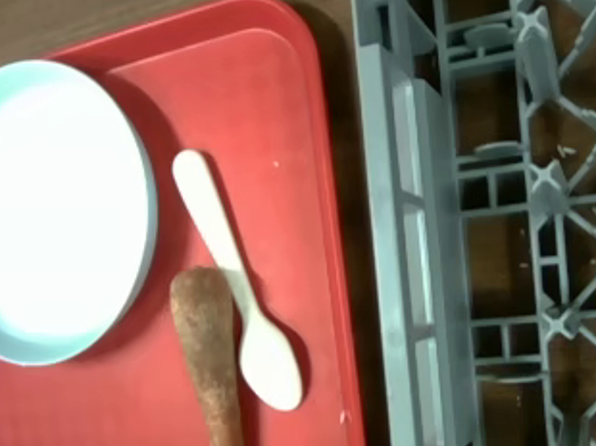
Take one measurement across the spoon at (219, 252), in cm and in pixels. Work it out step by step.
True size ≈ 15.7 cm
Endpoints: (178, 155), (287, 409)
Size in the image = √((287 − 178)² + (409 − 155)²) = 276 px
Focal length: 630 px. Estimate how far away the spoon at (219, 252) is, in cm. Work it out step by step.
Depth = focal length × true size / size in the image = 630 × 15.7 / 276 = 35.8 cm
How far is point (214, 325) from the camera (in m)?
0.33
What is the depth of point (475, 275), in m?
0.31
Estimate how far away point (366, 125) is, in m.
0.23
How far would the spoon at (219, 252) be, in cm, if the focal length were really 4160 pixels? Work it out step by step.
Depth = focal length × true size / size in the image = 4160 × 15.7 / 276 = 236.6 cm
